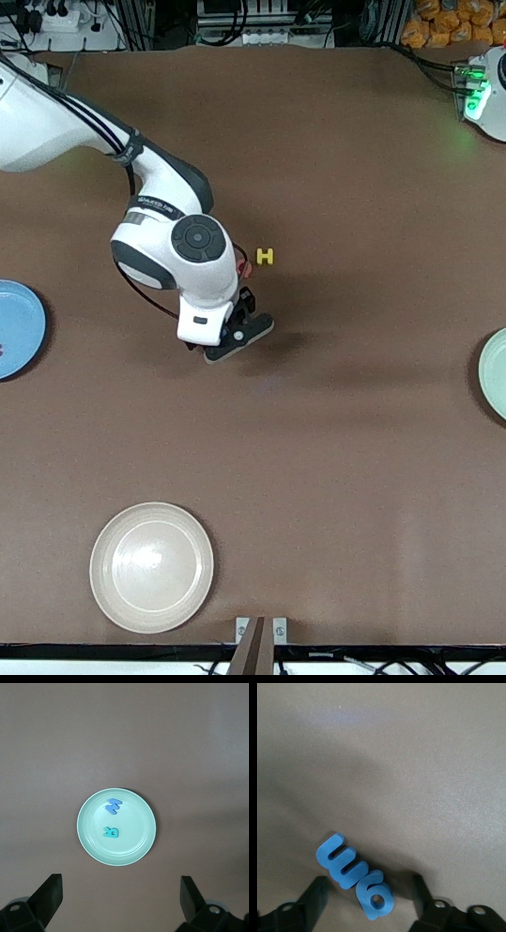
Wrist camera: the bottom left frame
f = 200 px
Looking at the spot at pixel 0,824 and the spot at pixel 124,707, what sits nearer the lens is the spot at pixel 124,707.
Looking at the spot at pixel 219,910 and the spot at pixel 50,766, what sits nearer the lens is the spot at pixel 219,910.
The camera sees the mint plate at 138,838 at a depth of 52 cm.
